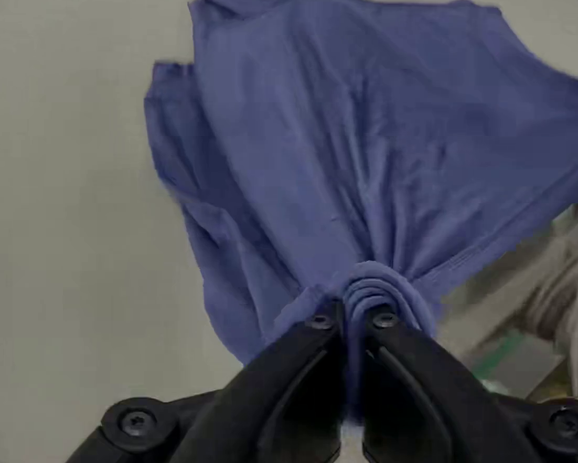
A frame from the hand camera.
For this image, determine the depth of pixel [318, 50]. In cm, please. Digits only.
30.3
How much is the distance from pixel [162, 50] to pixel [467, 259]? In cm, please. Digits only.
41.7
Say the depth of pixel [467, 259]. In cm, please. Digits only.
19.2
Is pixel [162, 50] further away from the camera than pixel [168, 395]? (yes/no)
Yes.
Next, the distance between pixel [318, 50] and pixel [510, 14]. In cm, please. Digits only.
42.1
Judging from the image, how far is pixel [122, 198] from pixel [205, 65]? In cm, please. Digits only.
15.5
